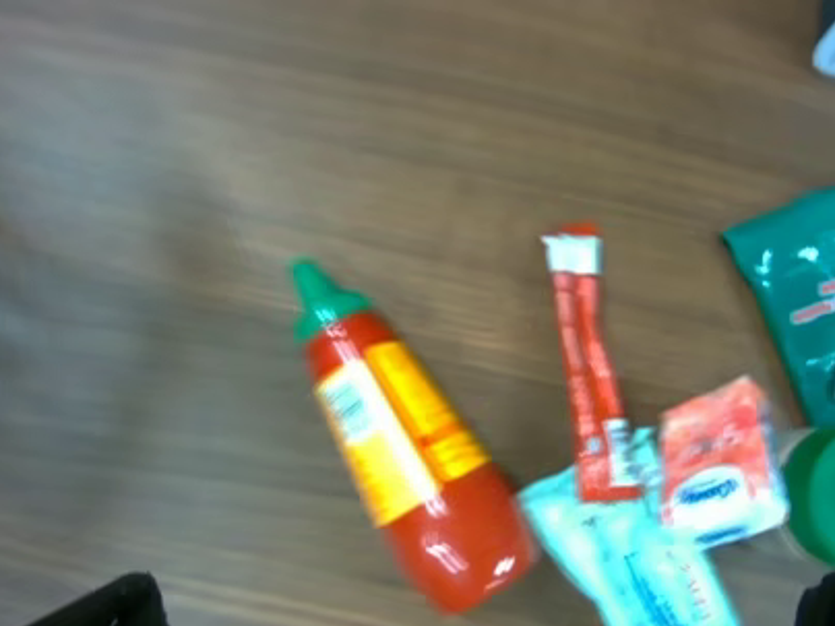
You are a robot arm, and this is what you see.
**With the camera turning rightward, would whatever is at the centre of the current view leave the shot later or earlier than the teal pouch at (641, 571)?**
earlier

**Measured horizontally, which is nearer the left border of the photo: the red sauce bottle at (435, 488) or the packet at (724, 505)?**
the red sauce bottle

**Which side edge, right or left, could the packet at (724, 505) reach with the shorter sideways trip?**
right

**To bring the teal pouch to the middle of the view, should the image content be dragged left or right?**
left

